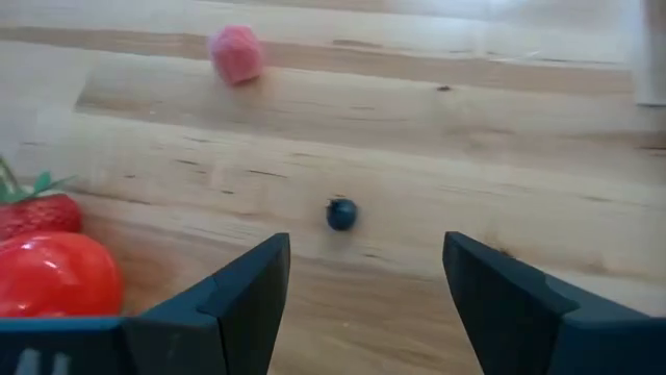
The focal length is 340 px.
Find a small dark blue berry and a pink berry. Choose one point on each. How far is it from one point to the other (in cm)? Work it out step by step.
Small dark blue berry: at (340, 215), depth ≈ 15.3 cm
Pink berry: at (236, 52), depth ≈ 17.0 cm
Gap in the image plane ≈ 9.7 cm
Depth gap = 17.0 - 15.3 = 1.7 cm
Distance = sqrt(gap in the image plane^2 + depth gap^2) = sqrt(9.7^2 + 1.7^2) = 9.8 cm
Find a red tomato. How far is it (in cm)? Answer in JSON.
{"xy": [52, 276], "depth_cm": 12.5}
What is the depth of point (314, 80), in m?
0.189
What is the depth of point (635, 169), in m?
0.160
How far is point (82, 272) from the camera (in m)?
0.131
